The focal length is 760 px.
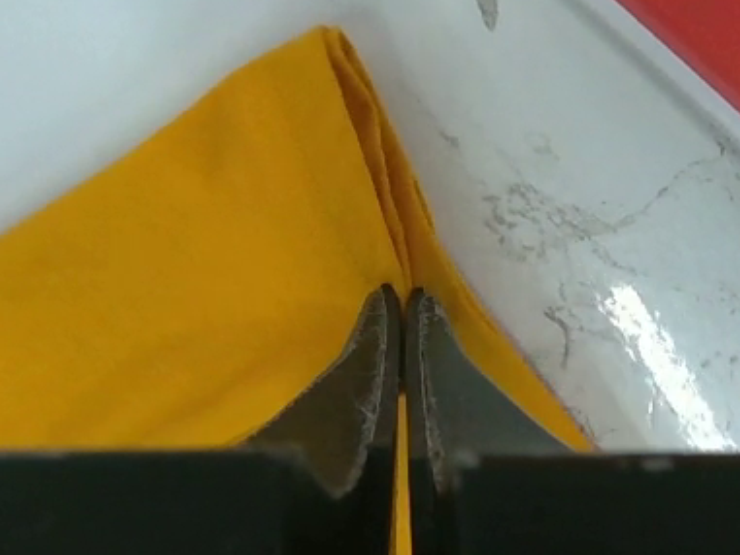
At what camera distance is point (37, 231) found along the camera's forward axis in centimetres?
19.0

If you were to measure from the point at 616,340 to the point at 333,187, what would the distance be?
0.246ft

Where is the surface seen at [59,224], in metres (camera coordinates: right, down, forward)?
(-0.076, -0.013, 0.189)

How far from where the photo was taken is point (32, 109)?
191 mm

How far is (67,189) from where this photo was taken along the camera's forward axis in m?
0.192

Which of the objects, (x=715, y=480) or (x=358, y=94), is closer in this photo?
(x=715, y=480)

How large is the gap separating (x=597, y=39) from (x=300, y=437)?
0.127 metres

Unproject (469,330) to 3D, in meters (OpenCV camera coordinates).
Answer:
(0.023, 0.012, 0.176)

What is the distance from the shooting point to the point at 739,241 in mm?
169

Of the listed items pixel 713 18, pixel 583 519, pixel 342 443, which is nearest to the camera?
pixel 583 519

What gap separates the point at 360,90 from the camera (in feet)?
0.567

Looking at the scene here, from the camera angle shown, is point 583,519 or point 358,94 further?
point 358,94

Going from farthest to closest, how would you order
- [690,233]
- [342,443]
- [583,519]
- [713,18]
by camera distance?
[690,233]
[713,18]
[342,443]
[583,519]

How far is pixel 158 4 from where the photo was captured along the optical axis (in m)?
0.183

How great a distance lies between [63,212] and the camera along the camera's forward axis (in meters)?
0.189

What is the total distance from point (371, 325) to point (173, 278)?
7.7 centimetres

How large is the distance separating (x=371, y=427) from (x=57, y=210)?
0.434ft

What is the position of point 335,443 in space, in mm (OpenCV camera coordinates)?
(-3, 17, 81)

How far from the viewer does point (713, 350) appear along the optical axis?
173 mm

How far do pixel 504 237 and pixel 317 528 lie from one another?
0.458 feet

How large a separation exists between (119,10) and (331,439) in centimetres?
14.4

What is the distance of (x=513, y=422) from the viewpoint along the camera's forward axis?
86 millimetres

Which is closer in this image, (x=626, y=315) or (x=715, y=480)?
(x=715, y=480)
